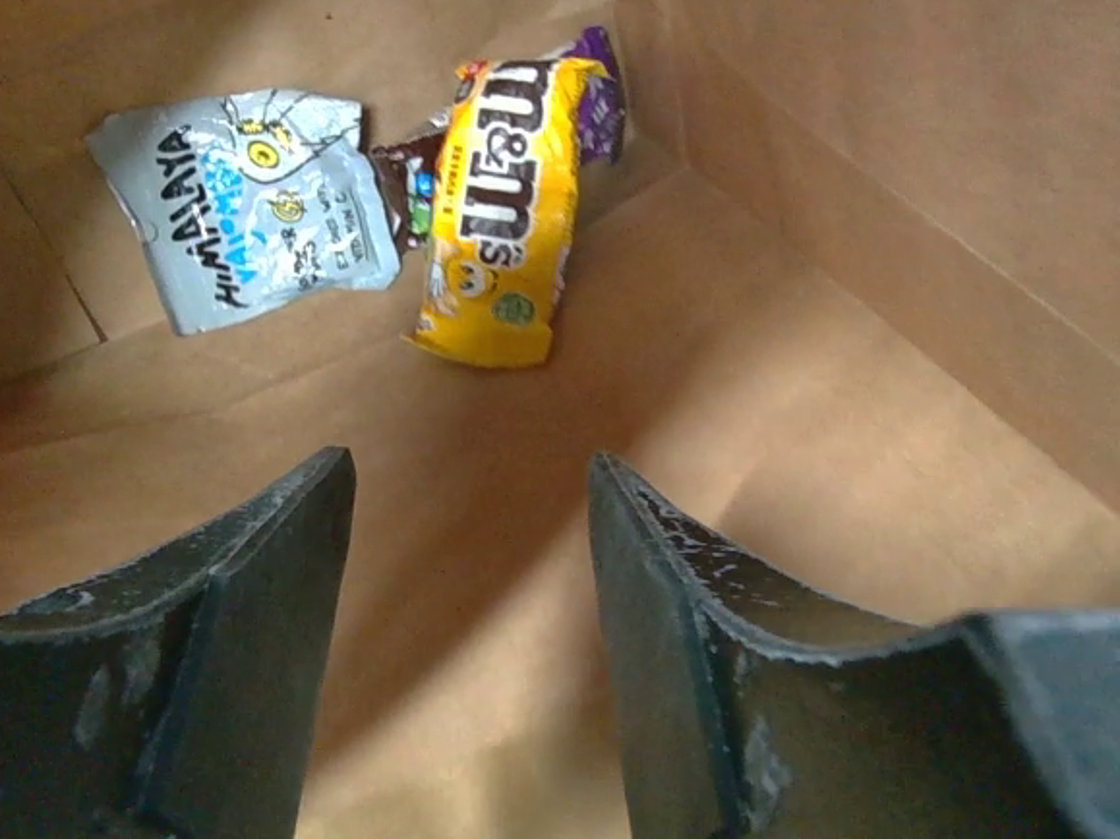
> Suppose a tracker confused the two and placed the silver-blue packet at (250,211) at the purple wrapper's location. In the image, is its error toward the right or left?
Right.
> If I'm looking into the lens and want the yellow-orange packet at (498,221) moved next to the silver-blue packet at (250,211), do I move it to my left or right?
Right.
